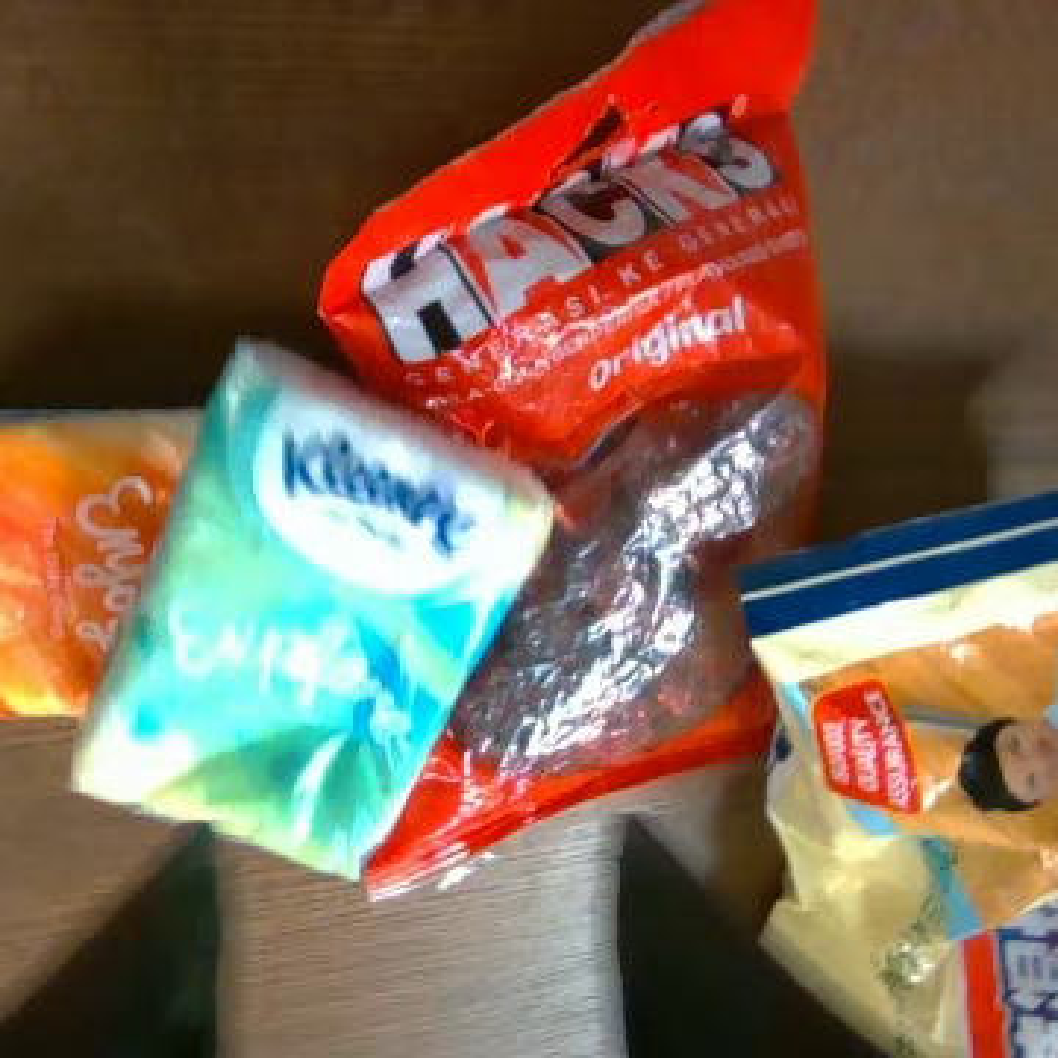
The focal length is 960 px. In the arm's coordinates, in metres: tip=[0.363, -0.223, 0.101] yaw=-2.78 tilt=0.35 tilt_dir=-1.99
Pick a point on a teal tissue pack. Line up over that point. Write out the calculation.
Teal tissue pack: pixel (354, 533)
Spot straight below the gripper: (337, 687)
Error right in the picture ≈ 0.003 m
Error up in the picture ≈ 0.024 m
Picture right, in the arm's axes = (cos(yaw), sin(yaw)) = (cos(-2.78), sin(-2.78)) = (-0.935, -0.354)
Picture up, in the arm's axes = (-sin(yaw), cos(yaw)) = (0.354, -0.935)
Move = error right · picture right + error up · picture up = 0.003 · (-0.935, -0.354) + 0.024 · (0.354, -0.935) = (0.006, -0.024) m
New position = tip + move = (0.363, -0.223) + (0.006, -0.024) = (0.369, -0.247) m
Distance to move = √(0.006² + (-0.024)²) = 0.025 m
Lined up before moving (within 0.02 m)? 0.025 ≥ 0.02, so no
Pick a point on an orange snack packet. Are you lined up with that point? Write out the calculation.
Orange snack packet: pixel (42, 489)
Spot straight below the gripper: (337, 687)
Error right in the picture ≈ -0.042 m
Error up in the picture ≈ 0.027 m
Picture right, in the arm's axes = (cos(yaw), sin(yaw)) = (cos(-2.78), sin(-2.78)) = (-0.935, -0.354)
Picture up, in the arm's axes = (-sin(yaw), cos(yaw)) = (0.354, -0.935)
Move = error right · picture right + error up · picture up = -0.042 · (-0.935, -0.354) + 0.027 · (0.354, -0.935) = (0.049, -0.010) m
New position = tip + move = (0.363, -0.223) + (0.049, -0.010) = (0.412, -0.233) m
Distance to move = √(0.049² + (-0.010)²) = 0.050 m
Lined up (within 0.02 m)? 0.050 ≥ 0.02, so no
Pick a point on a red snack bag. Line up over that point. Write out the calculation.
Red snack bag: pixel (571, 295)
Spot straight below the gripper: (337, 687)
Error right in the picture ≈ 0.043 m
Error up in the picture ≈ 0.057 m
Picture right, in the arm's axes = (cos(yaw), sin(yaw)) = (cos(-2.78), sin(-2.78)) = (-0.935, -0.354)
Picture up, in the arm's axes = (-sin(yaw), cos(yaw)) = (0.354, -0.935)
Move = error right · picture right + error up · picture up = 0.043 · (-0.935, -0.354) + 0.057 · (0.354, -0.935) = (-0.020, -0.069) m
New position = tip + move = (0.363, -0.223) + (-0.020, -0.069) = (0.343, -0.292) m
Distance to move = √((-0.020)² + (-0.069)²) = 0.072 m
Lined up before moving (within 0.02 m)? 0.072 ≥ 0.02, so no
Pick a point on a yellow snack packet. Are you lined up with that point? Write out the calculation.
Yellow snack packet: pixel (1041, 650)
Spot straight below the gripper: (337, 687)
Error right in the picture ≈ 0.138 m
Error up in the picture ≈ -0.007 m (measured parallel to the ground, though from here the point appears above the landing spot)
Picture right, in the arm's axes = (cos(yaw), sin(yaw)) = (cos(-2.78), sin(-2.78)) = (-0.935, -0.354)
Picture up, in the arm's axes = (-sin(yaw), cos(yaw)) = (0.354, -0.935)
Move = error right · picture right + error up · picture up = 0.138 · (-0.935, -0.354) + (-0.007) · (0.354, -0.935) = (-0.132, -0.042) m
New position = tip + move = (0.363, -0.223) + (-0.132, -0.042) = (0.231, -0.265) m
Distance to move = √((-0.132)² + (-0.042)²) = 0.139 m
Lined up (within 0.02 m)? 0.139 ≥ 0.02, so no
